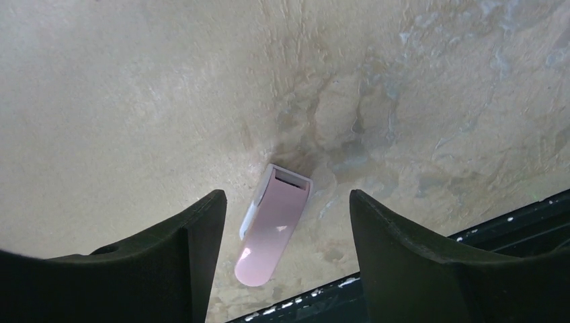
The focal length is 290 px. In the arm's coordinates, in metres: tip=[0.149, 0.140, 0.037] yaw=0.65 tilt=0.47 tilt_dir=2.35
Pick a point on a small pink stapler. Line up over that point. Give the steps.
Small pink stapler: pixel (281, 195)
Where the gripper would land: (288, 188)
Gap right in the image ≈ -0.004 m
Gap up in the image ≈ -0.003 m
Image right, in the arm's axes = (cos(yaw), sin(yaw)) = (cos(0.65), sin(0.65)) = (0.796, 0.605)
Image up, in the arm's axes = (-sin(yaw), cos(yaw)) = (-0.605, 0.796)
Move = gap right × image right + gap up × image up = -0.004 × (0.796, 0.605) + (-0.003) × (-0.605, 0.796) = (-0.001, -0.005) m
Goal = tip + move = (0.149, 0.140) + (-0.001, -0.005) = (0.148, 0.135) m
Distance to move = √((-0.001)² + (-0.005)²) = 0.005 m
Already lined up (within 0.02 m)? 0.005 < 0.02, so yes
